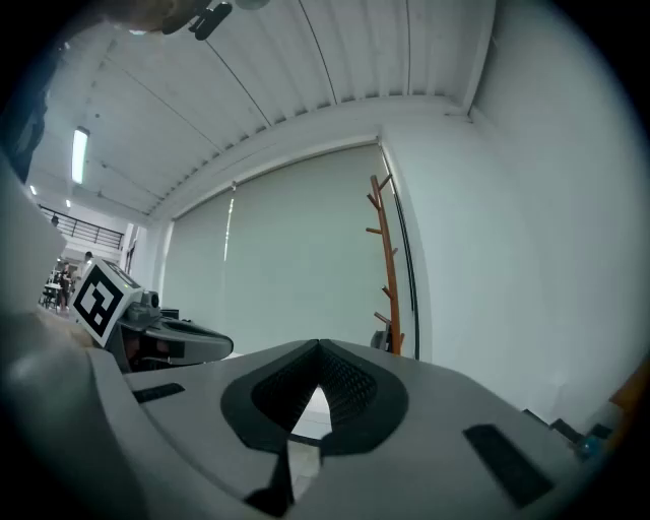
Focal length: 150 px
Prompt: If I'm looking through this camera, how far away is the point at (425, 352)?
a. 79.0 cm
b. 20.7 cm
c. 154.1 cm
d. 40.5 cm
Response: a

Prompt: The coat stand near (391, 273) is how far from the camera?
a. 16.2 cm
b. 30.6 cm
c. 58.0 cm
Response: c

Prompt: Find the distance between the point at (320, 287) and the camera.
a. 524.9 cm
b. 247.6 cm
c. 116.8 cm
d. 55.1 cm
Response: c

Prompt: How far is the point at (326, 126) from me, looking through this camera?
a. 83.0 cm
b. 168.7 cm
c. 118.3 cm
d. 58.2 cm
Response: c

Prompt: Please tell me the depth of the point at (244, 272) as seen from the camera.
a. 51.3 cm
b. 30.9 cm
c. 141.2 cm
d. 85.1 cm
Response: c

